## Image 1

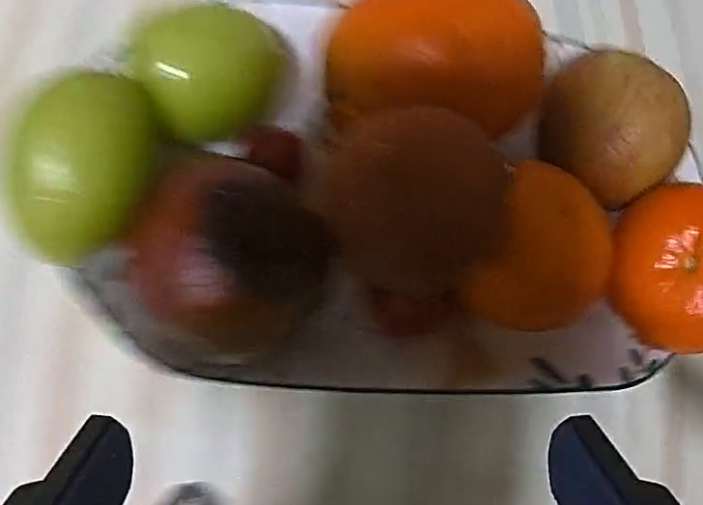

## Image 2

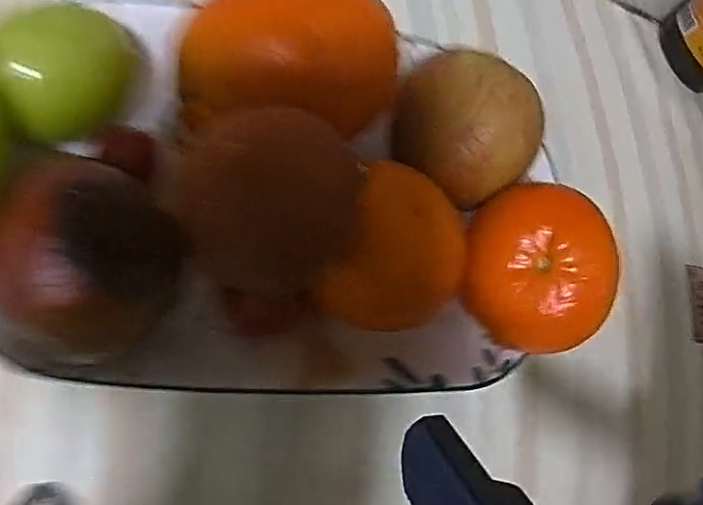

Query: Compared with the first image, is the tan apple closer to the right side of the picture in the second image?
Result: no
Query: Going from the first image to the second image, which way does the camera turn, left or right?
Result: right
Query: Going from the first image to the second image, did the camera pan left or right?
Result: right
